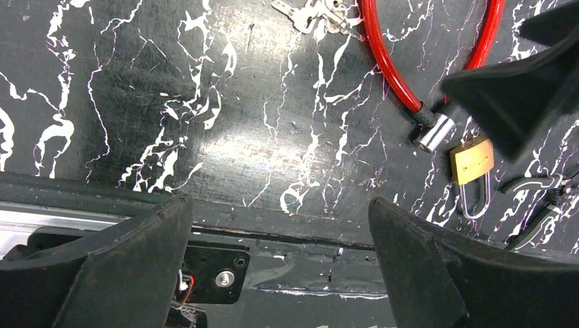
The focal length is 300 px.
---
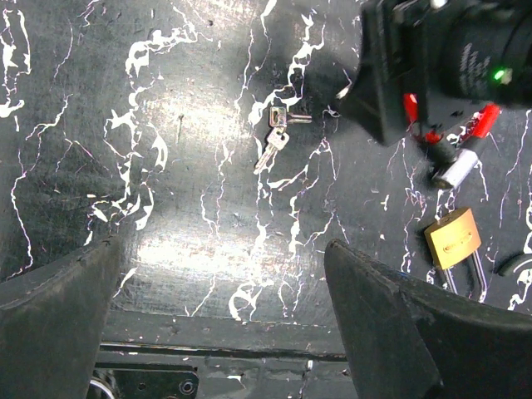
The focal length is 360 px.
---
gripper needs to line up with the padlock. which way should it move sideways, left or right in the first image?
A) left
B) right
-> B
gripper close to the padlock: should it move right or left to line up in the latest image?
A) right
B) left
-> A
